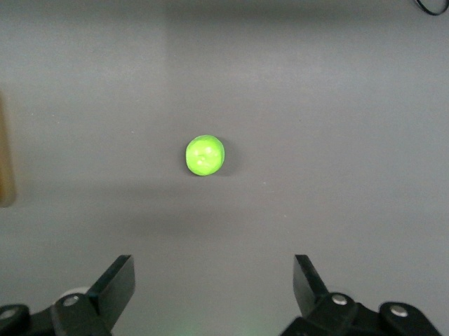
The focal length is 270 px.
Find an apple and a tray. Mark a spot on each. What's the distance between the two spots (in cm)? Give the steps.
Apple: at (205, 155), depth ≈ 49.1 cm
Tray: at (3, 164), depth ≈ 57.4 cm
Gap across the image ≈ 43.7 cm
Depth gap = 57.4 − 49.1 = 8.3 cm
Distance = √(gap across the image² + depth gap²) = √(43.7² + 8.3²) = 44.5 cm
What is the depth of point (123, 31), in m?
0.511
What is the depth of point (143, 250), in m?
0.613
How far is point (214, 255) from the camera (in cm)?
61.2
